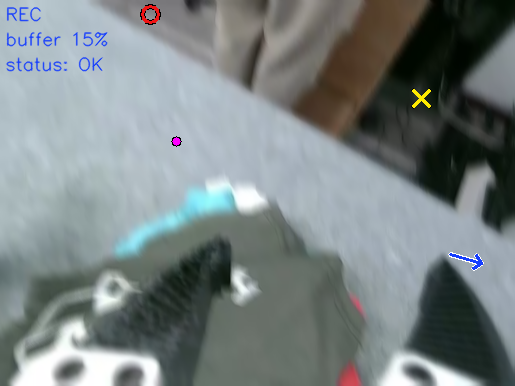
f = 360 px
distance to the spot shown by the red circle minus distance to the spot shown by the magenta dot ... 3 ft
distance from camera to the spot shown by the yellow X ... 5 ft
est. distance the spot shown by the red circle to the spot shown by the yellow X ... 4 ft
